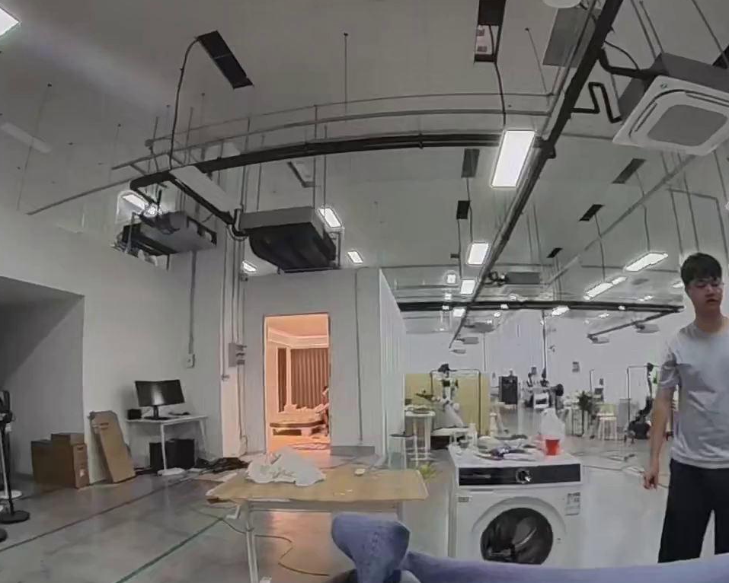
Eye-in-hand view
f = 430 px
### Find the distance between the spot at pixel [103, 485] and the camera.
approximately 13.9 ft

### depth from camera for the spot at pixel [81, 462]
approximately 13.7 ft

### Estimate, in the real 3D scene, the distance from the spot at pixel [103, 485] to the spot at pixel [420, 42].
approximately 22.0 ft

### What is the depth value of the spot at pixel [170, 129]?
approximately 21.2 ft

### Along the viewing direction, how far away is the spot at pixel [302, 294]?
approximately 23.9 ft

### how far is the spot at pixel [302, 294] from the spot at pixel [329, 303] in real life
approximately 1.6 ft

